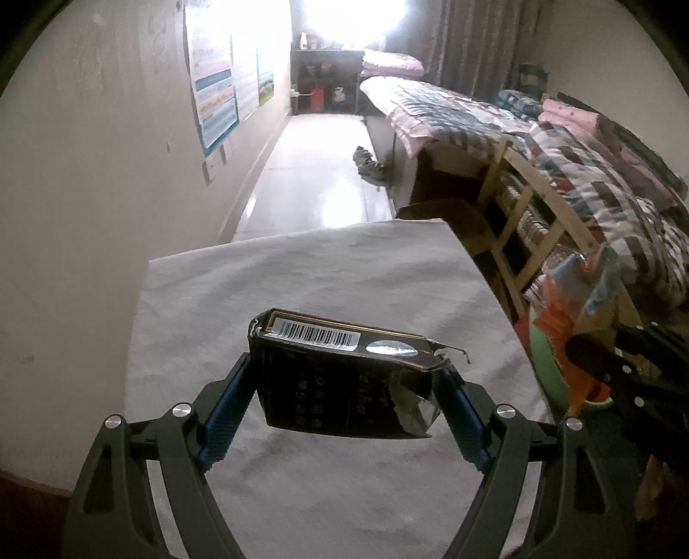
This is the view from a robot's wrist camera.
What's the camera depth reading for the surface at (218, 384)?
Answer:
The depth is 3.3 in.
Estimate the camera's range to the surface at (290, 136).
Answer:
It's about 70.6 in away.
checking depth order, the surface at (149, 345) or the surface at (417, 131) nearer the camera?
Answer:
The surface at (149, 345) is in front.
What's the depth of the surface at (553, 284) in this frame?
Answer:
Around 4.8 in.
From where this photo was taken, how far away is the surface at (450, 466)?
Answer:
Its depth is about 8.6 in.
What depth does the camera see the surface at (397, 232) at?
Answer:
16.9 in.
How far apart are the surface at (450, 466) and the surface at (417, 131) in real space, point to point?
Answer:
Around 36.5 in.
